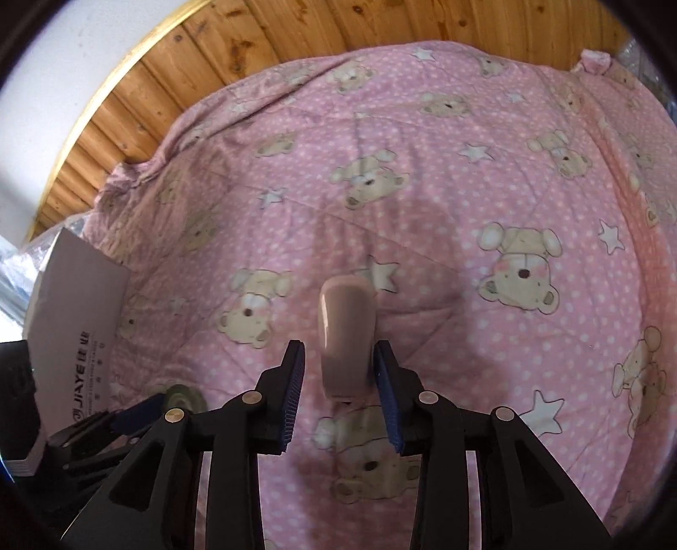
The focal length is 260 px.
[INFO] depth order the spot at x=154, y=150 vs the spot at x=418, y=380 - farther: The spot at x=154, y=150.
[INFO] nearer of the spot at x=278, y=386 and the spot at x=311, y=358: The spot at x=278, y=386.
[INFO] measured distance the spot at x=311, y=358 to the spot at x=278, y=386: 0.058 meters.
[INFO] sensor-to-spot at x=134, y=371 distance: 0.194 meters.
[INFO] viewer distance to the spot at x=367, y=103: 0.235 meters.
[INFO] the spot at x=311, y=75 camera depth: 0.258 meters.
